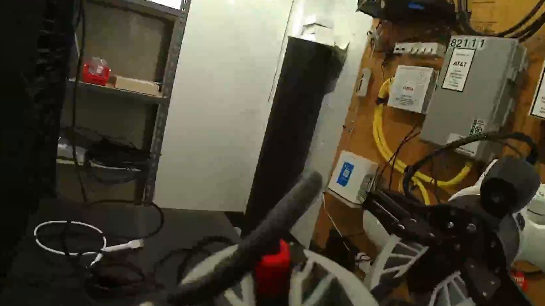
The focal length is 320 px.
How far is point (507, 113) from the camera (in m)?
0.888
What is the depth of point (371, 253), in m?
1.377
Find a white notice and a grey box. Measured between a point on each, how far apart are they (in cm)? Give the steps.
White notice: at (462, 56), depth ≈ 95.0 cm
Grey box: at (474, 97), depth ≈ 90.8 cm
Gap across the image ≈ 13.8 cm
Depth gap = 95.0 − 90.8 = 4.2 cm
Distance = √(gap across the image² + depth gap²) = √(13.8² + 4.2²) = 14.4 cm
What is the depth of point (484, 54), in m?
0.888
